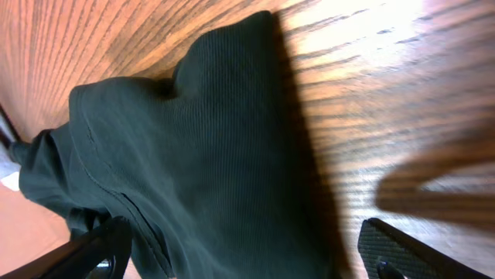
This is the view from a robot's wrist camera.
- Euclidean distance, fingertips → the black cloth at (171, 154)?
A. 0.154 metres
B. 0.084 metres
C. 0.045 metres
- C
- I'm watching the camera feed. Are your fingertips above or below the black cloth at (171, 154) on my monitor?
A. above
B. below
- B
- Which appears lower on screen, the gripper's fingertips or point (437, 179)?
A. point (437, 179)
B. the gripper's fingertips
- B
